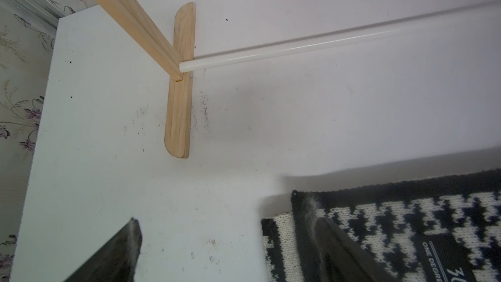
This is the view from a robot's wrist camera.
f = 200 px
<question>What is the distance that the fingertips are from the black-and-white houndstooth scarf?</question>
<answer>About 19.4 centimeters.</answer>
